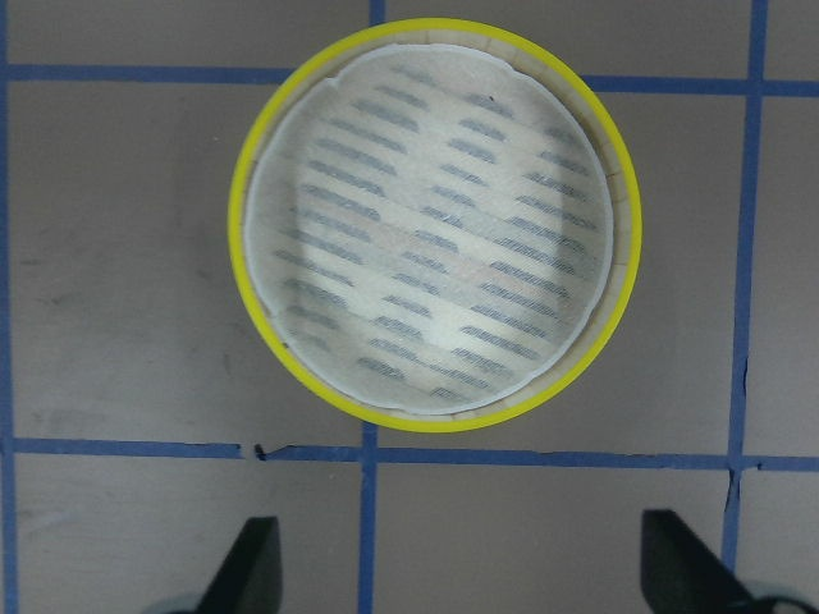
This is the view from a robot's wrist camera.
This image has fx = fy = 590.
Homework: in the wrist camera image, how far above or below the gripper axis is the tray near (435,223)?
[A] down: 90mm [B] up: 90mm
B
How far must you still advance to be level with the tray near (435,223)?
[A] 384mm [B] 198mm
B
